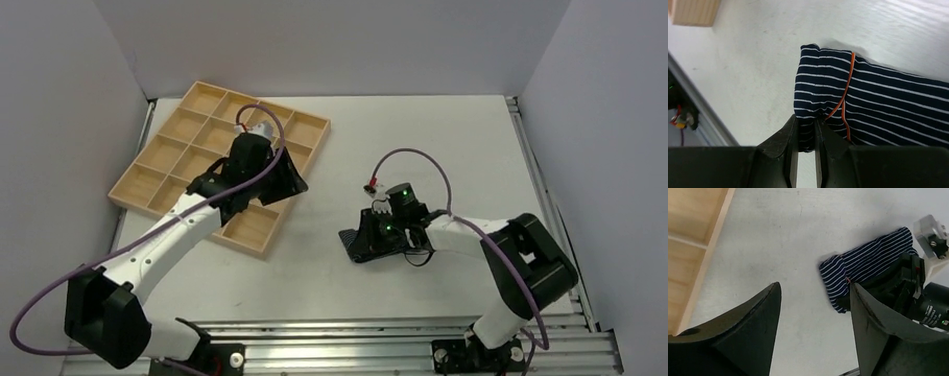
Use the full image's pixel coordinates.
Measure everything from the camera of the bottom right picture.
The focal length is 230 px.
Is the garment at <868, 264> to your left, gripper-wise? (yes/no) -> no
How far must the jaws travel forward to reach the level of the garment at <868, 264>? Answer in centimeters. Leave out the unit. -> 15.5
